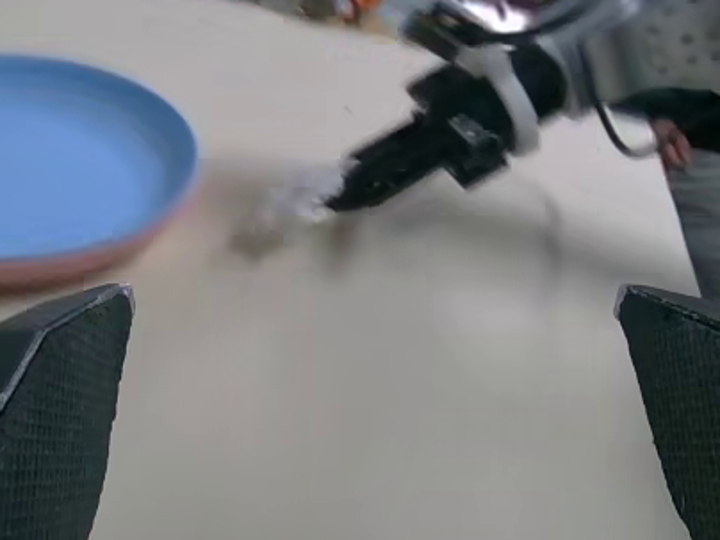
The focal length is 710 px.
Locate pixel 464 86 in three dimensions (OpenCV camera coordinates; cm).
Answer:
(5.3, -9.4, 35.9)

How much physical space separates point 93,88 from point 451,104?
217 millimetres

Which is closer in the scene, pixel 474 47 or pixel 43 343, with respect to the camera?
pixel 43 343

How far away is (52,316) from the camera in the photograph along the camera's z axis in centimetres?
7.9

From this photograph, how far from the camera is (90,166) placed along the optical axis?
381 millimetres

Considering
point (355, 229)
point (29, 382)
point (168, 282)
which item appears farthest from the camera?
point (355, 229)

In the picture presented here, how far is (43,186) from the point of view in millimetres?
358

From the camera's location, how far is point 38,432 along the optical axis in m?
0.071

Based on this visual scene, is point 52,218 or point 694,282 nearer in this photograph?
point 52,218

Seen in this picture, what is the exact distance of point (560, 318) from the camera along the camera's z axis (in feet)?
1.219

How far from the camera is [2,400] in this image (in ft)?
0.213

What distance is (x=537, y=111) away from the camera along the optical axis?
0.369 m

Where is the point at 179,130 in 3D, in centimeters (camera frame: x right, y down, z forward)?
(-10.2, -7.9, 39.0)

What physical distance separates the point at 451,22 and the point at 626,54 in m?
0.091

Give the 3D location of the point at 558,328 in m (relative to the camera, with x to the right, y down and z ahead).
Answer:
(0.100, 0.030, 0.364)

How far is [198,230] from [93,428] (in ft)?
0.948

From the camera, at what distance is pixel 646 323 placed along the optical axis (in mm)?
96

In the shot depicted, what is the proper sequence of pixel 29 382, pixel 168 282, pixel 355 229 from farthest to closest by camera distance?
pixel 355 229 → pixel 168 282 → pixel 29 382

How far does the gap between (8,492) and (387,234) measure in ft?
1.127

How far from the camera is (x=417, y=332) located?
1.103ft

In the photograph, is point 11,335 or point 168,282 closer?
point 11,335

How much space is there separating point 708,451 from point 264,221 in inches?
12.38

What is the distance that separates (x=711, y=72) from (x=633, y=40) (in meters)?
0.041
